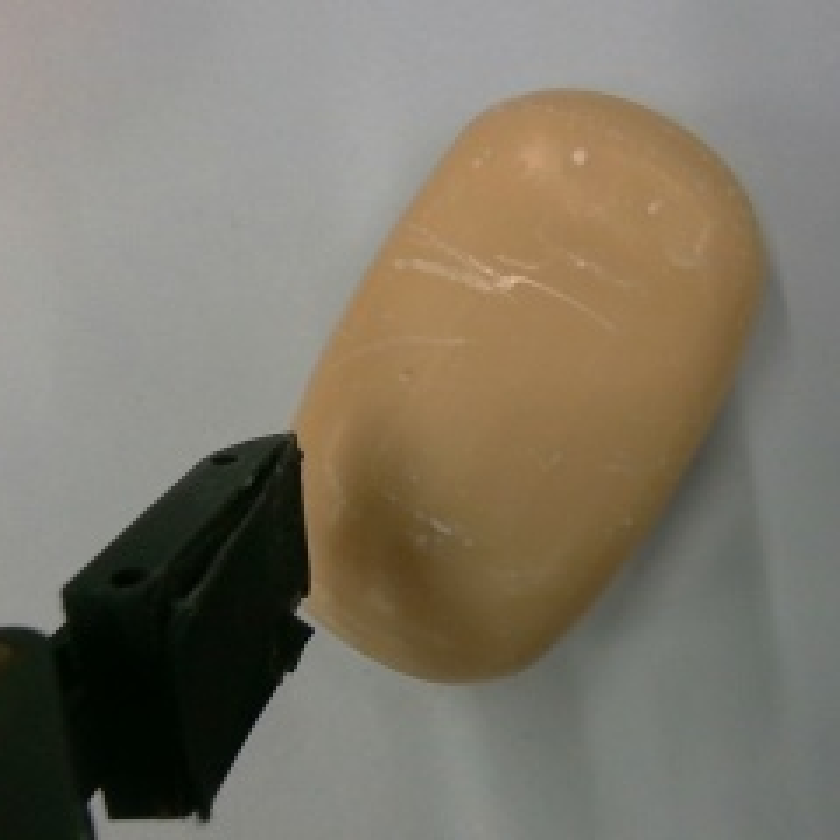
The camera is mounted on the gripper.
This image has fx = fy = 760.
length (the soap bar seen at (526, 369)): 9.5cm
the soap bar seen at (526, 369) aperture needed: 5.9cm
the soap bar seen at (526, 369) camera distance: 11.5cm
